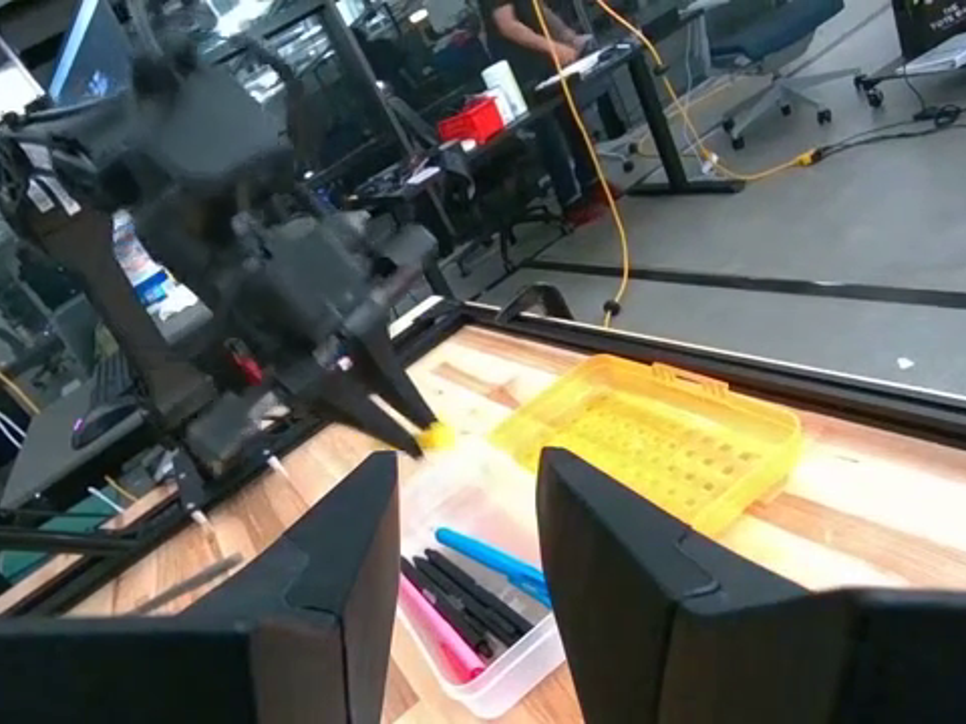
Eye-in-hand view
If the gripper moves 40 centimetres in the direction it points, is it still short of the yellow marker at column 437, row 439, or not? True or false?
false

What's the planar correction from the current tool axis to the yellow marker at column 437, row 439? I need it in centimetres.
Go 0.8 centimetres to the right and 11.6 centimetres down.

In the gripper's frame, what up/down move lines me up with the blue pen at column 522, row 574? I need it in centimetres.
The gripper's vertical error to the blue pen at column 522, row 574, expressed in its own frame, is 22.0 centimetres down.

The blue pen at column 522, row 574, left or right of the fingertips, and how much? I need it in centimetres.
That's 6.5 centimetres to the right.

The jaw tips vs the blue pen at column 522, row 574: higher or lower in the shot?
The jaw tips are higher in the shot.

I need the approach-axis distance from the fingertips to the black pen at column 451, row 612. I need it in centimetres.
The black pen at column 451, row 612 is 24.9 centimetres ahead.

